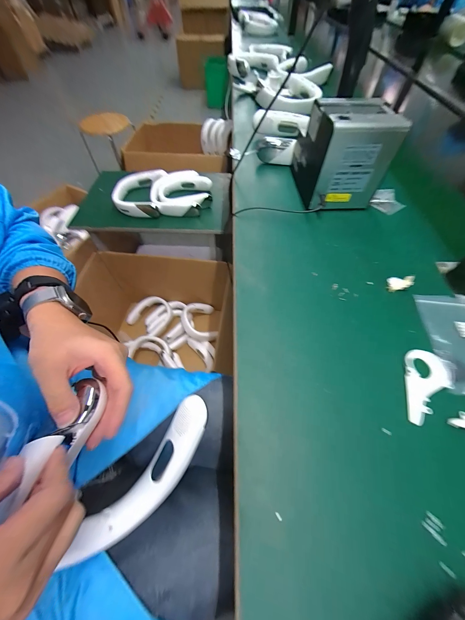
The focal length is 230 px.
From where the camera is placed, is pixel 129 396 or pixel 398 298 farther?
pixel 398 298

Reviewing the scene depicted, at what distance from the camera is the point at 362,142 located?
0.370m

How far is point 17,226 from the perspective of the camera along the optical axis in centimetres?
31.8

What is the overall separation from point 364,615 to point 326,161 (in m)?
0.559

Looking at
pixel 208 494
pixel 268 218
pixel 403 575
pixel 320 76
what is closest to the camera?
pixel 403 575

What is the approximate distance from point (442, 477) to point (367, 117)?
0.502 m

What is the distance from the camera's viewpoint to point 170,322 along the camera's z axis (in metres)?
1.167

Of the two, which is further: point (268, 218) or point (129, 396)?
point (268, 218)

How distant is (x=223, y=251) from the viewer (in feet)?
4.357

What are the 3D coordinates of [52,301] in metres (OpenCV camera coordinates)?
(-0.210, -0.010, 0.263)

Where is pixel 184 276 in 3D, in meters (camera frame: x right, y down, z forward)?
(-0.213, -0.150, 0.999)

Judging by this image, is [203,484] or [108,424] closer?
[108,424]

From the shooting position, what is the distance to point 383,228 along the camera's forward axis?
17.43 inches

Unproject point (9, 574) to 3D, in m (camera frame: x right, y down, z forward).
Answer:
(-0.131, 0.156, 0.133)

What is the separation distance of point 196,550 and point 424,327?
0.431m

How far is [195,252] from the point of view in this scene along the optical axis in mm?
1366

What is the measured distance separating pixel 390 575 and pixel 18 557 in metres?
0.292

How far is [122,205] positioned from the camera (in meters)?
0.834

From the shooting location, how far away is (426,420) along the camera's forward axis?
0.261 meters

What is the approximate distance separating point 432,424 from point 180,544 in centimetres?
34.5

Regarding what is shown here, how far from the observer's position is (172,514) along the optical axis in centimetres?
31.6

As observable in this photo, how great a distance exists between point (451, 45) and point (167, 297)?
7.625 ft

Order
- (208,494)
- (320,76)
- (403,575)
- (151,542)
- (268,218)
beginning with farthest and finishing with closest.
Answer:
1. (320,76)
2. (268,218)
3. (208,494)
4. (151,542)
5. (403,575)
